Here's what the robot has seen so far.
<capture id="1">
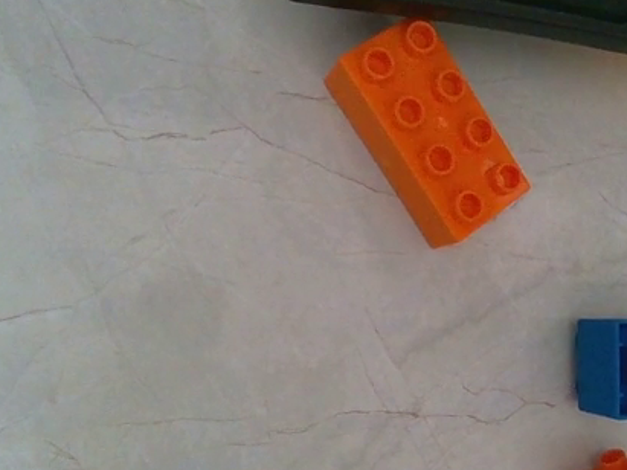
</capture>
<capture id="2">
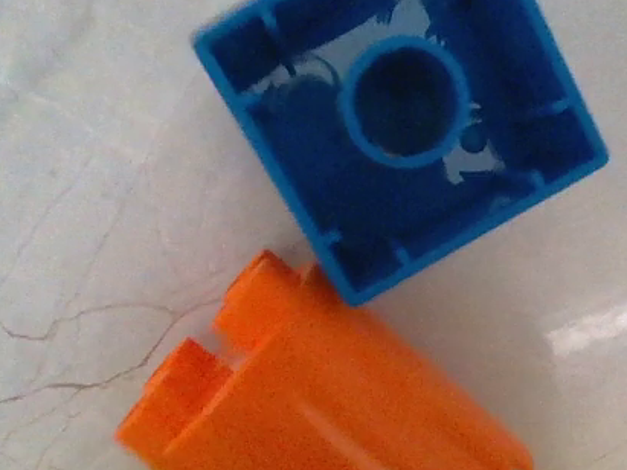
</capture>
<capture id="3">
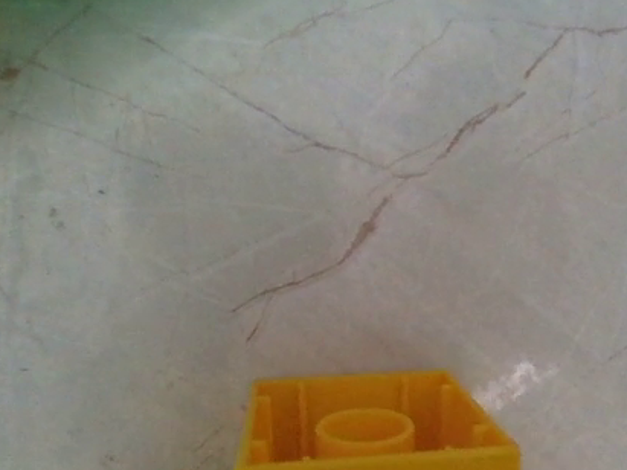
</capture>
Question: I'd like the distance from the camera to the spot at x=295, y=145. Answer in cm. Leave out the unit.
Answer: 9.1

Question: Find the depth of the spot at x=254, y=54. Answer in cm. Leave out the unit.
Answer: 9.0

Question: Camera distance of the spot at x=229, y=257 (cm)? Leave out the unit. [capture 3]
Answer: 9.1

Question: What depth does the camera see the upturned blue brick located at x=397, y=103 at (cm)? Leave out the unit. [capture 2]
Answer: 7.9

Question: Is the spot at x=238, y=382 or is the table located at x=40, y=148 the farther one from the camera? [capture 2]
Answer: table located at x=40, y=148

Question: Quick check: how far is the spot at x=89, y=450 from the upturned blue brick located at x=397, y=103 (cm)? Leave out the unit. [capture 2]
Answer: 6.9

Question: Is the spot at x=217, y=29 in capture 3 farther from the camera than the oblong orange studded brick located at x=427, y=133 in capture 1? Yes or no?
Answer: No

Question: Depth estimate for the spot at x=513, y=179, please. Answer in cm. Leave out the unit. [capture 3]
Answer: 9.6

